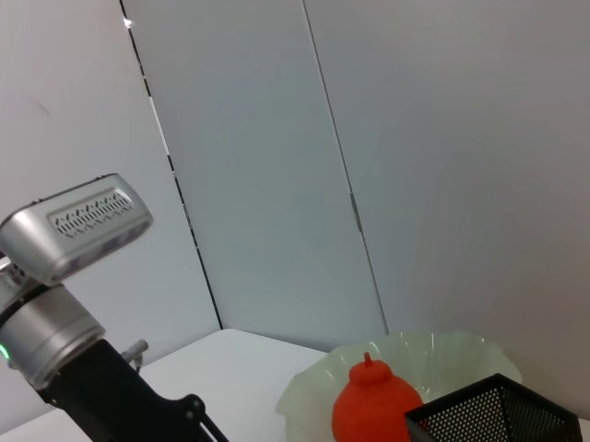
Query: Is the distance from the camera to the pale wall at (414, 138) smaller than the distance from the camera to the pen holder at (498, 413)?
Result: no
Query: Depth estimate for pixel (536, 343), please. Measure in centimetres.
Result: That's 50.8 cm.
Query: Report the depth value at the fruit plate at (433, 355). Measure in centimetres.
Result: About 58.1 cm.
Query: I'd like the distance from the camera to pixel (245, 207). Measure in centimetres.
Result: I'd say 82.2 cm.
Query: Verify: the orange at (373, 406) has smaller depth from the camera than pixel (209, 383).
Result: yes
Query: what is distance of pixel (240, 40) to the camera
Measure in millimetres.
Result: About 716 mm from the camera.
